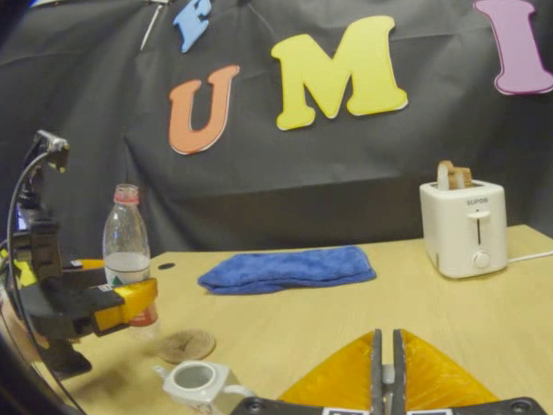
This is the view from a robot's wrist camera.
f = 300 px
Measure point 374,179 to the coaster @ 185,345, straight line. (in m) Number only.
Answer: 0.557
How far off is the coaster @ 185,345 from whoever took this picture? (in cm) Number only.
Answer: 37.1
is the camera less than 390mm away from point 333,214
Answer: No
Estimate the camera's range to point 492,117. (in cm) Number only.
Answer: 47.0
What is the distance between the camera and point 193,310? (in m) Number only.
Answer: 0.509
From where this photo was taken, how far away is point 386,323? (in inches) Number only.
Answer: 13.3
